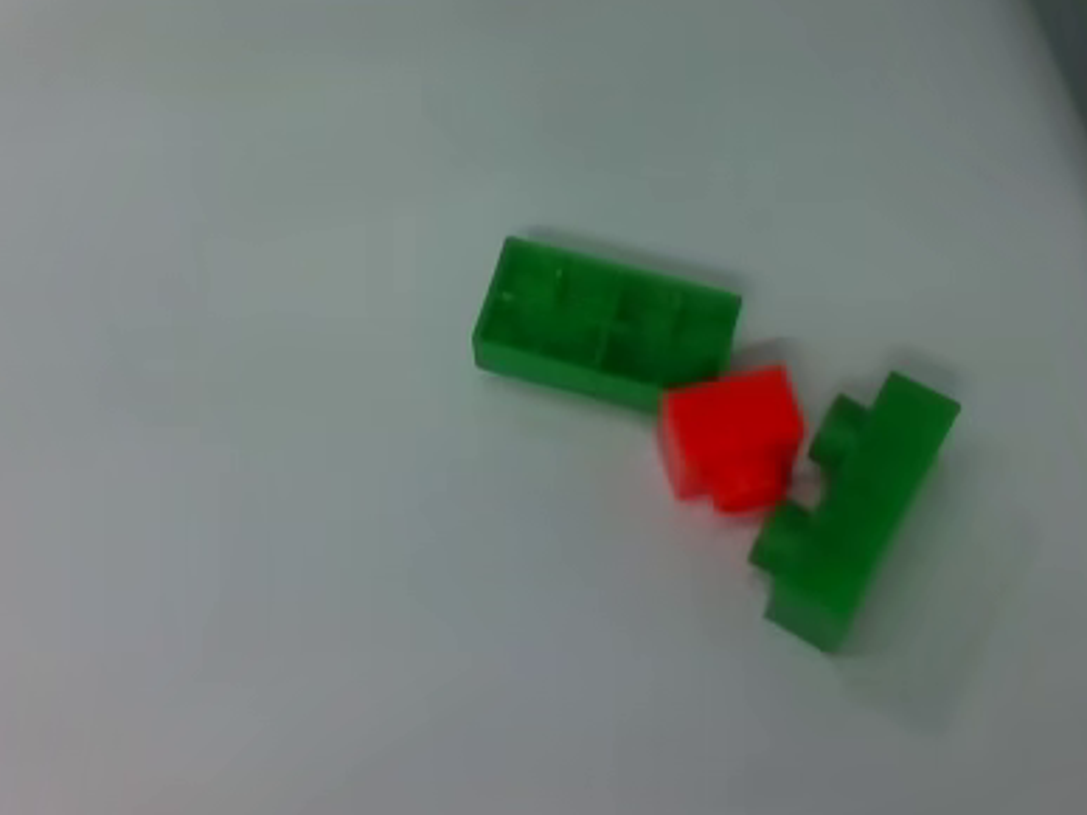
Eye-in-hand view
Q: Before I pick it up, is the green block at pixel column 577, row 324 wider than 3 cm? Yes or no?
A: No
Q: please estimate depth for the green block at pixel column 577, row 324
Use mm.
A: Close to 214 mm.
